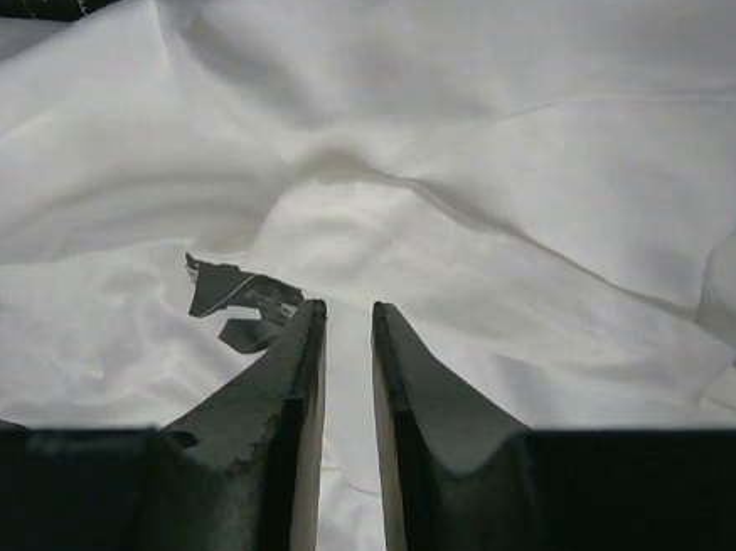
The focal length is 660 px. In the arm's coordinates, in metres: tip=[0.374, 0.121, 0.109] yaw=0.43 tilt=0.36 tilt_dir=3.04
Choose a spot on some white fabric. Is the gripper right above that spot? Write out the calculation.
White fabric: pixel (507, 112)
Going straight down, the gripper lands at: (429, 136)
Gap right in the picture ≈ 0.023 m
Gap up in the picture ≈ 0.007 m
Picture right, in the arm's axes = (cos(yaw), sin(yaw)) = (cos(0.43), sin(0.43)) = (0.909, 0.417)
Picture up, in the arm's axes = (-sin(yaw), cos(yaw)) = (-0.417, 0.909)
Move = gap right × picture right + gap up × picture up = 0.023 × (0.909, 0.417) + 0.007 × (-0.417, 0.909) = (0.018, 0.016) m
New position = tip + move = (0.374, 0.121) + (0.018, 0.016) = (0.392, 0.137) m
Length of the move = √(0.018² + 0.016²) = 0.024 m
Lined up (within 0.02 m)? 0.024 ≥ 0.02, so no
